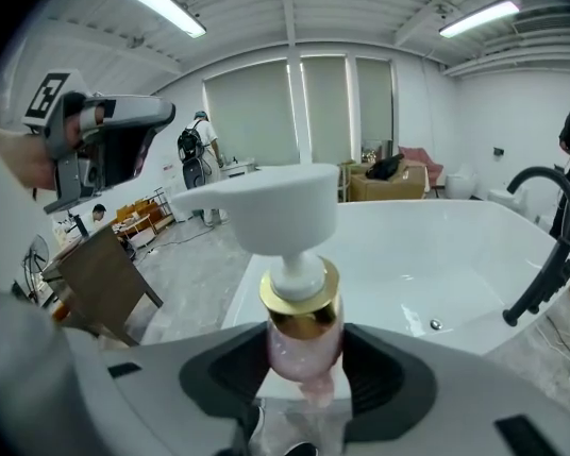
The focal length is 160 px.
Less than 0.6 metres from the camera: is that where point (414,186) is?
No.

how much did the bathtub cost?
i can't tell the bathtub's price from a photo.

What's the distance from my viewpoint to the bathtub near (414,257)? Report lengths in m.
Approx. 0.61 metres.

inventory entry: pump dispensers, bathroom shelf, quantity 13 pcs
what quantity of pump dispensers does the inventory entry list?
the entry lists 13 pcs.

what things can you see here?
there's a pump bottle with a white top and gold collar held in a gripper, a white bathtub, a black faucet, window blinds, ceiling lights, some furniture and a few people.

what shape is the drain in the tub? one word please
round

